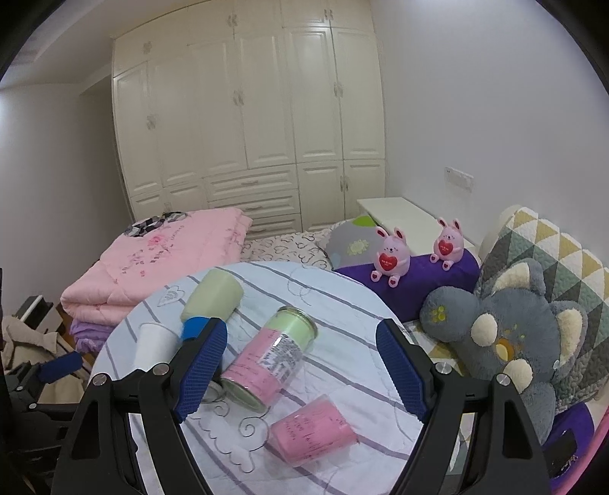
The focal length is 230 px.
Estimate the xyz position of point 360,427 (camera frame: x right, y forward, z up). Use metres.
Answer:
(0.067, 0.207, -0.185)

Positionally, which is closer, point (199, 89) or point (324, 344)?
point (324, 344)

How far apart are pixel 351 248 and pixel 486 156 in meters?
0.839

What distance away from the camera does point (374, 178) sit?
1.918m

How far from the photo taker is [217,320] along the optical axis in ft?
0.352

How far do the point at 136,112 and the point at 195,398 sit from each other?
2.284 metres

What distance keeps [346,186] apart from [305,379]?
6.174 ft

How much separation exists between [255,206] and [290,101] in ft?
3.069

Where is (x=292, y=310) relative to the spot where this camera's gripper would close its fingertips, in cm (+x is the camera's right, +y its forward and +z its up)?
(-1.2, 18.1, -2.9)

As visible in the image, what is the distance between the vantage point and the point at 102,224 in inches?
88.65

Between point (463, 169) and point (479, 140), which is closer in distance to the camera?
point (479, 140)

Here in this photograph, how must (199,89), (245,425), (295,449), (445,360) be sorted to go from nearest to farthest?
(295,449) < (245,425) < (445,360) < (199,89)

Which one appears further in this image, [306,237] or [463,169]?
[306,237]

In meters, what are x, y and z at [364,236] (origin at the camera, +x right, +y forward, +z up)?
(0.334, 1.183, 0.128)

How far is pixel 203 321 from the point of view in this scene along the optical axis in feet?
1.008

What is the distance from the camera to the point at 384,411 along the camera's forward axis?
21.9 cm

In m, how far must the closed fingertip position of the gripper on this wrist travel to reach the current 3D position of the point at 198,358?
0.064

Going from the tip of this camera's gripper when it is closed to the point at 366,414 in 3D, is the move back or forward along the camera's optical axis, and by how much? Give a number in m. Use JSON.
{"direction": "forward", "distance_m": 0.091}

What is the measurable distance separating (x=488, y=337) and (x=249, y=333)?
0.598 metres

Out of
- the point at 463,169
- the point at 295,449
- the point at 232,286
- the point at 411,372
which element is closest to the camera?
the point at 411,372

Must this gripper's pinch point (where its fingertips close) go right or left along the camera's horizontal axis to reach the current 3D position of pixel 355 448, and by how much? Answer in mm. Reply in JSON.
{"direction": "right", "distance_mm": 58}

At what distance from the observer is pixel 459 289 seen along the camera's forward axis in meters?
0.618

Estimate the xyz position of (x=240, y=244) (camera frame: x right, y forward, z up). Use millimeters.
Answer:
(-327, 1270, 92)

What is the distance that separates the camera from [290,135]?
1.675m

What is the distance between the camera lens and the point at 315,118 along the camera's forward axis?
162.1cm

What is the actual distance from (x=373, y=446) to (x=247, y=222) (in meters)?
1.504

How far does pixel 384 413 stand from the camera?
0.712 feet
